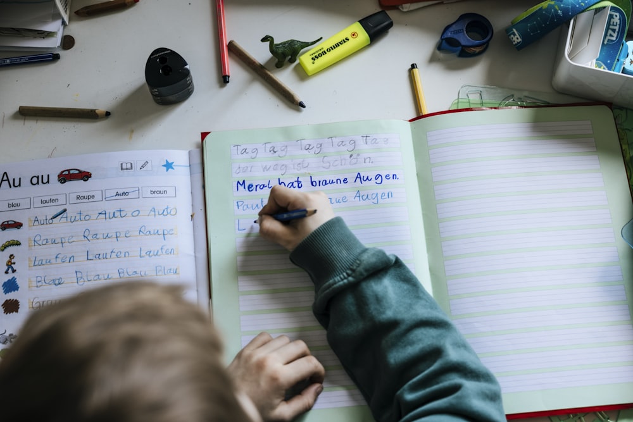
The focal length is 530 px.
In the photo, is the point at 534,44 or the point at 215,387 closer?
the point at 215,387

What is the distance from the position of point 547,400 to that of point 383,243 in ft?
0.93

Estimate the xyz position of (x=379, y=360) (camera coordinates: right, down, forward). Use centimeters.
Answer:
(8, 18, 64)

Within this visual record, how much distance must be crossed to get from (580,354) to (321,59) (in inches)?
21.5

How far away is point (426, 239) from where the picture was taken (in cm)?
73

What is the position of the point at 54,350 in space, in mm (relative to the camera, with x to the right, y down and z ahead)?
(-193, 103, 388)

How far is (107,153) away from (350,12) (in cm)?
43

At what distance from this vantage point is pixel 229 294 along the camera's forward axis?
2.33 feet

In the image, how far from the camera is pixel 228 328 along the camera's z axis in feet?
2.28

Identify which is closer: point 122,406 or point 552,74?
point 122,406

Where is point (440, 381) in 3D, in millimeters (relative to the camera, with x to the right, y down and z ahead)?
(144, 197, 609)

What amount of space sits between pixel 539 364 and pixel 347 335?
0.83 ft

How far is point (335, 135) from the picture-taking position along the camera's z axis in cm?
77

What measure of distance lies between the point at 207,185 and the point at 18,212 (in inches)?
10.4

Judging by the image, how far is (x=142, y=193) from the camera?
74cm

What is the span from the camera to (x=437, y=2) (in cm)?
84

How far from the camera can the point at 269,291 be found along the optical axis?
710 mm

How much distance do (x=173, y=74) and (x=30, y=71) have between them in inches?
9.7

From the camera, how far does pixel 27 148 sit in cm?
77

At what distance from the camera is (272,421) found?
63 centimetres

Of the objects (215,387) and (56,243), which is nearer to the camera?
(215,387)
